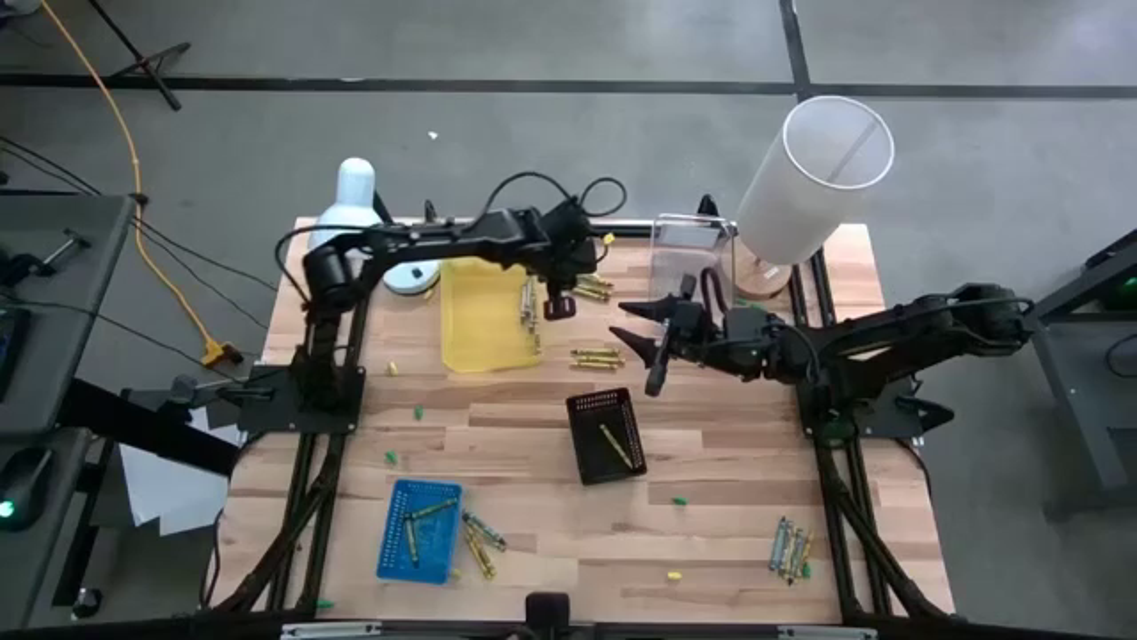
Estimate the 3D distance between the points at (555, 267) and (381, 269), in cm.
29.3
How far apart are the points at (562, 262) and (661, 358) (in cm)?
24.8
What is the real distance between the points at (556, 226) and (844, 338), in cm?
43.3
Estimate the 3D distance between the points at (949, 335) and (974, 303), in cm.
6.6
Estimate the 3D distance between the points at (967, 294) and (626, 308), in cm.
44.1
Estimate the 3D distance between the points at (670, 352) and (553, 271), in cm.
25.3
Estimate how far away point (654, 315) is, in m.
0.84
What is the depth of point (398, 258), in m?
0.74
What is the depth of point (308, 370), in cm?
88.2
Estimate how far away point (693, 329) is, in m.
0.74
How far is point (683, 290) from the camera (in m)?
0.81
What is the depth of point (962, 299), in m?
0.72
